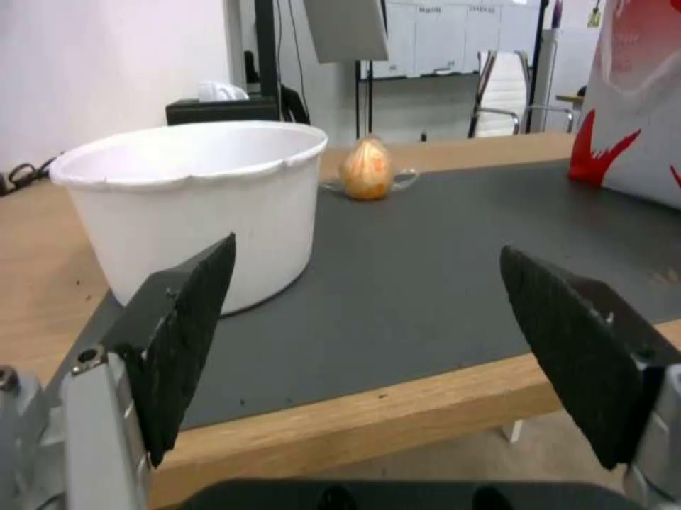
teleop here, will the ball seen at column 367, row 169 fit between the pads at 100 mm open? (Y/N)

Y.

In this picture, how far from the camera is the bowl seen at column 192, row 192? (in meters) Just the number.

0.223

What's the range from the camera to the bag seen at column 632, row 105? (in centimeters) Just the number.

43.4

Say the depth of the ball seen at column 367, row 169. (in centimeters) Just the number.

47.8

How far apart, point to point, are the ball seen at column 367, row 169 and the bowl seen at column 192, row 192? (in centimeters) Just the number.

29.4

